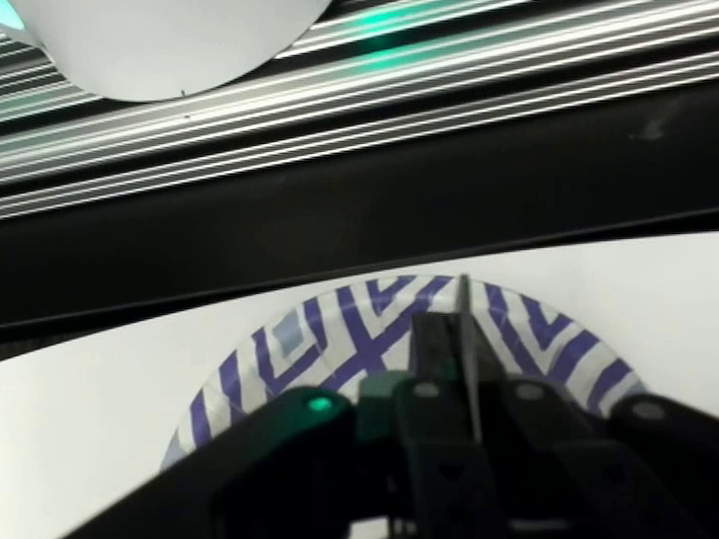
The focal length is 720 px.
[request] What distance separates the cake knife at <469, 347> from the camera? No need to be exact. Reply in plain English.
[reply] Somewhere near 150 mm.
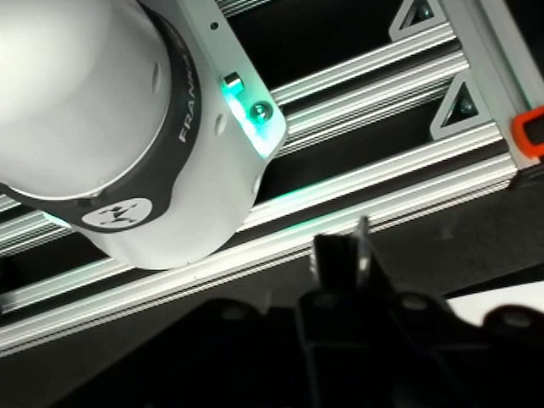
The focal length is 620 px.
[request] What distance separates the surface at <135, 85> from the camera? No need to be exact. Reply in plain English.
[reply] Somewhere near 264 mm.
